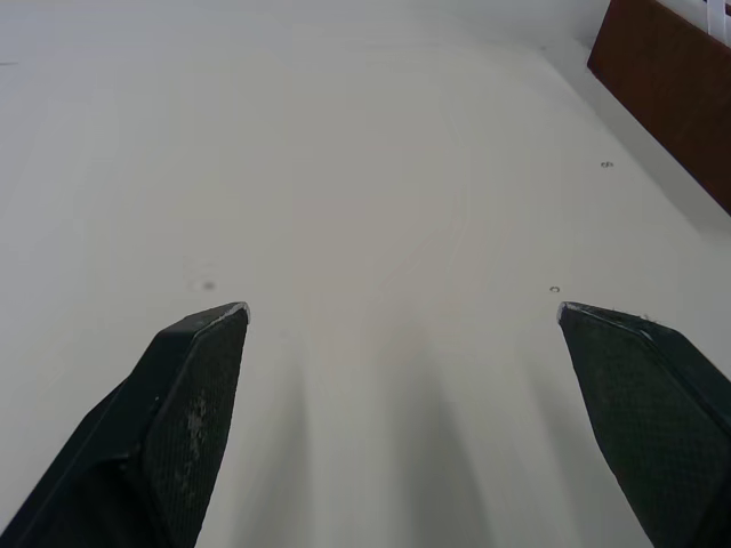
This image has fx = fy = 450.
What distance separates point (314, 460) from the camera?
Around 127 mm
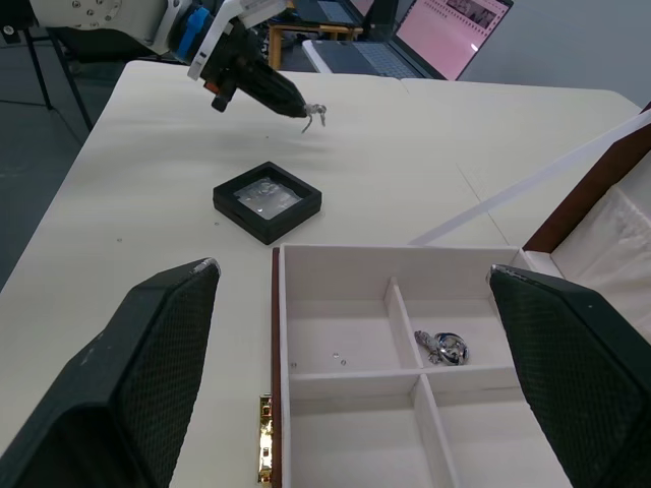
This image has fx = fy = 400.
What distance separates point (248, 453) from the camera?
Around 212 mm
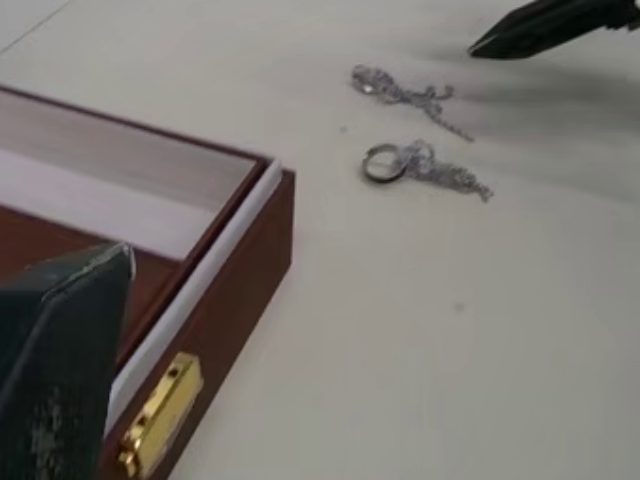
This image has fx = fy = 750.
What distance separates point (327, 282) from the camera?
Around 314 mm
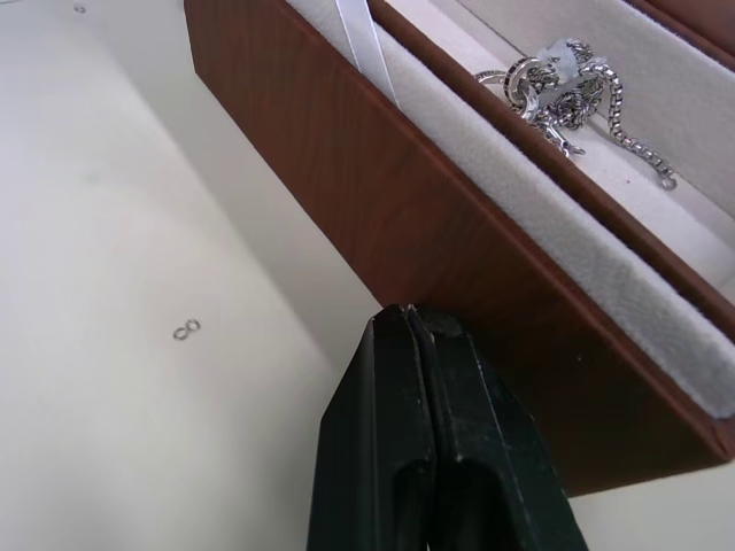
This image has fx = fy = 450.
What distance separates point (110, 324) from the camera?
Around 102 mm
